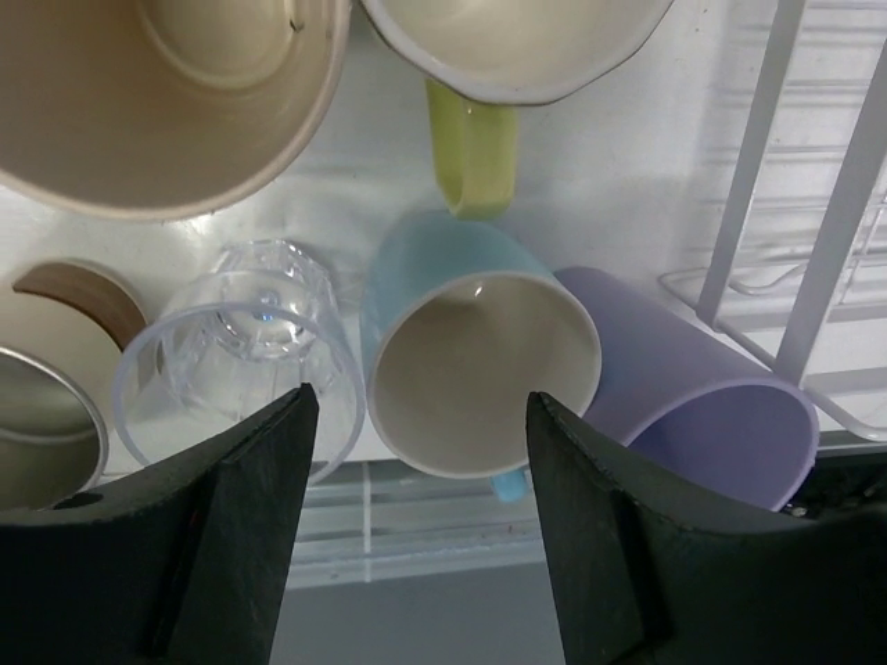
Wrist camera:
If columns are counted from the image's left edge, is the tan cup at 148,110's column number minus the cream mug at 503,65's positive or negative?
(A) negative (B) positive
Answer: A
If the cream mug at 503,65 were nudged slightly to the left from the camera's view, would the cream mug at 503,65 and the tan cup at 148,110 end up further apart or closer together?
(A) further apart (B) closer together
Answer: B
